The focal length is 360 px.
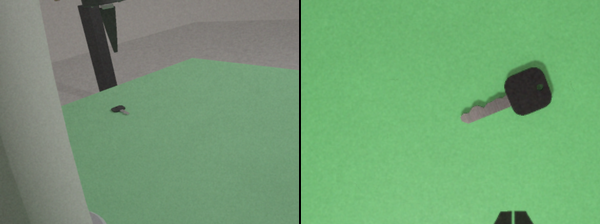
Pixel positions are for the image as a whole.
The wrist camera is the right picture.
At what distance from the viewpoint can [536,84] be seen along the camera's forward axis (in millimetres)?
210

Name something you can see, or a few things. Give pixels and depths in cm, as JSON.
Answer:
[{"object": "key", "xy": [516, 96], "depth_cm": 21.3}]

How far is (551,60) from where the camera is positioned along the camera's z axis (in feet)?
0.684

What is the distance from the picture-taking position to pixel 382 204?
0.246 meters

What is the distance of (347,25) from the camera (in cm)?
22.0

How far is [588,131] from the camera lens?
215mm
